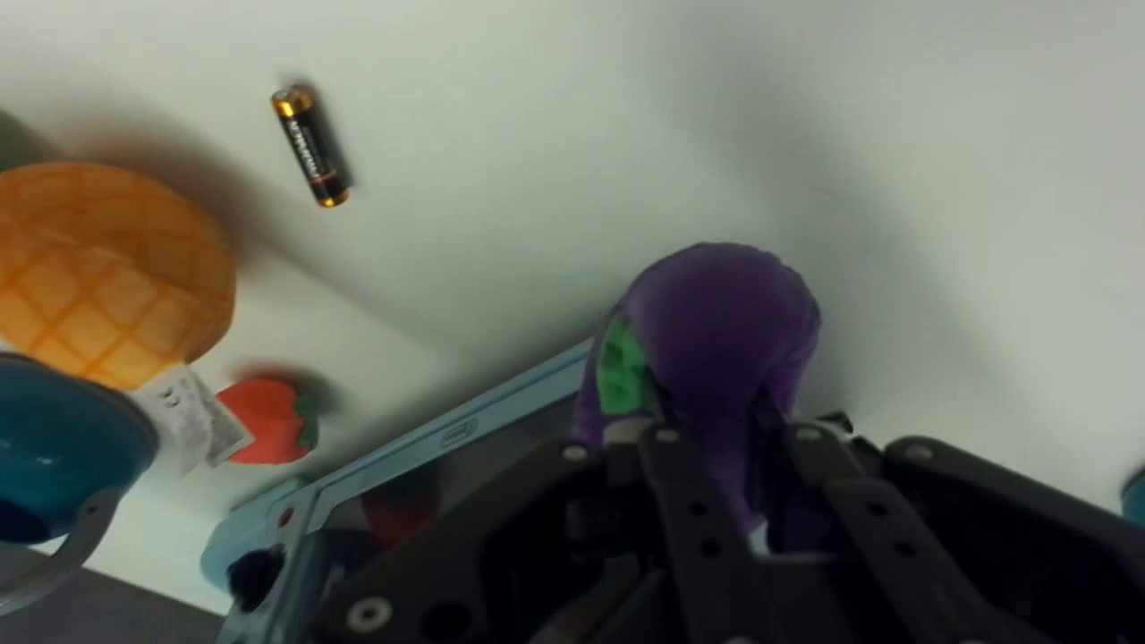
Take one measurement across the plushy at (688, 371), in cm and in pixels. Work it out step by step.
True span ≈ 5.6 cm
Edge pixels: (594, 342), (793, 405)
Span in pixels = √((793 − 594)² + (405 − 342)²) = 209 px
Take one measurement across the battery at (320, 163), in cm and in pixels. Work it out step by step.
True span ≈ 4.9 cm
Edge pixels: (288, 88), (338, 205)
Span in pixels = √((338 − 288)² + (205 − 88)²) = 127 px
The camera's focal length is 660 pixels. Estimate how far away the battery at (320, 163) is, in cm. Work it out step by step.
Distance = focal length × true span / span in pixels = 660 × 4.9 / 127 = 25.5 cm
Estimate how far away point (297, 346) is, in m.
0.359
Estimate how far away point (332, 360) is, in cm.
36.6
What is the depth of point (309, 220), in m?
0.300
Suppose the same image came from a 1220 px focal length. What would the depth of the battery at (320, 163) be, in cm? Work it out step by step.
Distance = focal length × true span / span in pixels = 1220 × 4.9 / 127 = 47.1 cm
